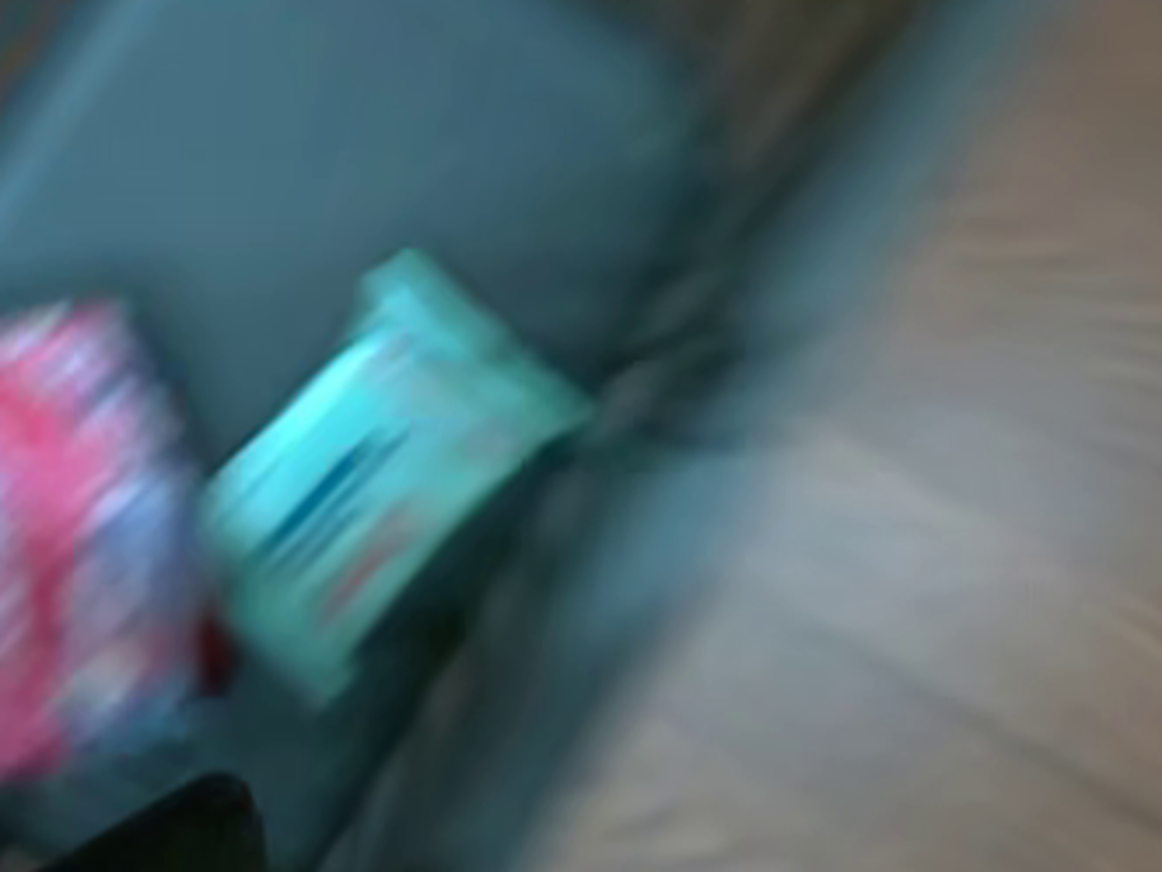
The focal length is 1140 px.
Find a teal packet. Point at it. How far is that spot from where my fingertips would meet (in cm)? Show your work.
Where the fingertips would meet: at (738, 836), depth ≈ 9.5 cm
Teal packet: at (432, 411), depth ≈ 39.6 cm
Ahead = object depth - fingertip depth = 39.6 - 9.5 = 30.1 cm
Right of the fingertips ≈ -10.9 cm
Down from the fingertips ≈ -4.1 cm
Total distance = √(ahead² + right² + down²) = √(30.1² + (-10.9)² + (-4.1)²) = 32.3 cm
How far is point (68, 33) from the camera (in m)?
0.405
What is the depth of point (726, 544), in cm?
46.1
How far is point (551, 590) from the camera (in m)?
0.443
